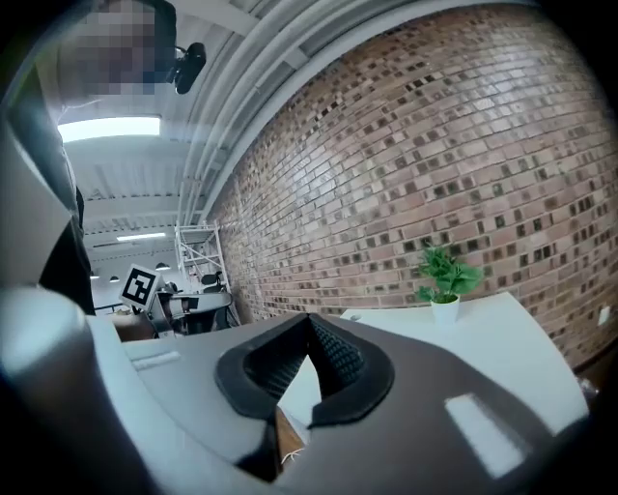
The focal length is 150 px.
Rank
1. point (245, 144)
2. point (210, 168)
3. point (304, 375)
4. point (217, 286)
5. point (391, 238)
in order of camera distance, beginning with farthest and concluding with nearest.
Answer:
1. point (210, 168)
2. point (217, 286)
3. point (245, 144)
4. point (391, 238)
5. point (304, 375)

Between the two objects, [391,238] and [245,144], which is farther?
[245,144]

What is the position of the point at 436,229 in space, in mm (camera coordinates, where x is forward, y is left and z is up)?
(479, -512, 58)

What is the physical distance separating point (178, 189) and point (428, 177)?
3.686 meters

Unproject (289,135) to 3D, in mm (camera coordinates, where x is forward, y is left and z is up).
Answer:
(924, 153, 794)

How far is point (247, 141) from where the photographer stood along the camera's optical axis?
1.284 metres

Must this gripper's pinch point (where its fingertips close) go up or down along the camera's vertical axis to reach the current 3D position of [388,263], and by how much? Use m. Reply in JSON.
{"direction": "down", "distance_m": 0.037}

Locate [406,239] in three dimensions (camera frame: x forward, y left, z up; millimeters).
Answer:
(566, -415, 20)

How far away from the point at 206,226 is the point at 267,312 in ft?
5.239

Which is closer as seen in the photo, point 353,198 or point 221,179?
point 353,198

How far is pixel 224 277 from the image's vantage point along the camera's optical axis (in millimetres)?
1964

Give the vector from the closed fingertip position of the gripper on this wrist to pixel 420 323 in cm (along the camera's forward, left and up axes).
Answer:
(32.8, -42.5, -24.8)

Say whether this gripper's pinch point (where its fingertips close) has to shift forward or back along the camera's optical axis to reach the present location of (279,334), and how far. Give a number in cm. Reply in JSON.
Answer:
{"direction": "back", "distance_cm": 3.1}

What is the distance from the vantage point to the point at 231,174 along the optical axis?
5.231ft

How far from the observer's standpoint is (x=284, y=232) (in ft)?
3.461

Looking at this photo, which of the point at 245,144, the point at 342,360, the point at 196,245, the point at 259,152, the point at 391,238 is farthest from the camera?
the point at 196,245

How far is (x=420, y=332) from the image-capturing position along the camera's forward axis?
0.392m

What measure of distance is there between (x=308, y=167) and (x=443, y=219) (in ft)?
2.529

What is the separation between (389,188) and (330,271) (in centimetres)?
53.6

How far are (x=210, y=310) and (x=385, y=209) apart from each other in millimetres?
700

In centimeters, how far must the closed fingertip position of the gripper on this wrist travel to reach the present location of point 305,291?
92.2

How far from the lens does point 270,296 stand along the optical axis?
4.196ft

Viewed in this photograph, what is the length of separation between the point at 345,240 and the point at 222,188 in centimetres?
194.5

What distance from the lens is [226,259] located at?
1.944 meters

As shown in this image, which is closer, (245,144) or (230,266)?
(245,144)

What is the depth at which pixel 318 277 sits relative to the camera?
0.900m

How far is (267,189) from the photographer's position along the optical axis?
1.132 m
